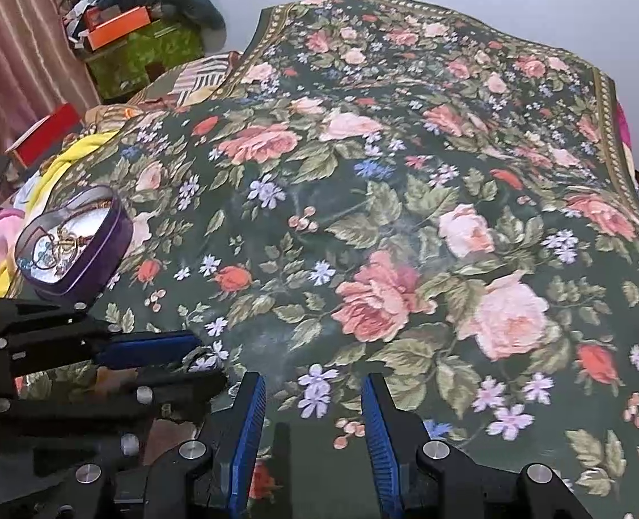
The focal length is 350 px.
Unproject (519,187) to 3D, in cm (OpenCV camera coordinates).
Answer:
(13.6, -5.2, 20.9)

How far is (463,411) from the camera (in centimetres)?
11.3

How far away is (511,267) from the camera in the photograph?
16.1 cm

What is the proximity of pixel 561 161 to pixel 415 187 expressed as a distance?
14.57 inches

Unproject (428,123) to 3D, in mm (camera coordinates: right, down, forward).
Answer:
(103, -132, 307)

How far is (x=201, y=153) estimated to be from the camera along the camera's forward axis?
0.878 feet

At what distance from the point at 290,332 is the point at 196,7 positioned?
1.70 m

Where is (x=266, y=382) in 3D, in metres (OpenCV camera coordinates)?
(-0.026, 0.060, 0.165)

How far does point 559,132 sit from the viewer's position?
0.45 metres

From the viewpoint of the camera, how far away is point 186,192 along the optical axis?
0.26 meters

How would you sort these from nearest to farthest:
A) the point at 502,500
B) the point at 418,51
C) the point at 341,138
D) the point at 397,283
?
the point at 502,500 < the point at 397,283 < the point at 341,138 < the point at 418,51

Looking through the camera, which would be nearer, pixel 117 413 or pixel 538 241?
pixel 117 413

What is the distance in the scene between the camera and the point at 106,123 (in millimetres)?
778

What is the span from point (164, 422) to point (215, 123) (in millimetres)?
252

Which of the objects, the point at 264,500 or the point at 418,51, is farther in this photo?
the point at 418,51

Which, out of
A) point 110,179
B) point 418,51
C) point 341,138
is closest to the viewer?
point 341,138

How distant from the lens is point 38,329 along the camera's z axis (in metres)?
0.13

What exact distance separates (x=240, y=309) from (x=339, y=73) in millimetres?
498

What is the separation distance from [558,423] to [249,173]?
227 millimetres

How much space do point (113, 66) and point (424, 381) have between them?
5.859ft

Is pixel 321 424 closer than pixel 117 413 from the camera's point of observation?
No

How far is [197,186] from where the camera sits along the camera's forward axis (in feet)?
0.83

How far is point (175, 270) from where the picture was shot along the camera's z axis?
0.722 ft
